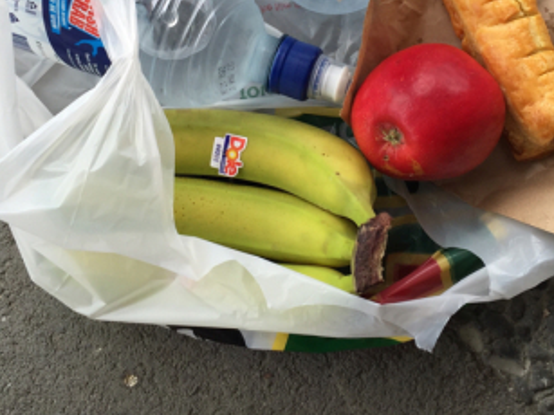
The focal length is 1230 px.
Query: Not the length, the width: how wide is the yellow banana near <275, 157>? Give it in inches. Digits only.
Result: 1.7
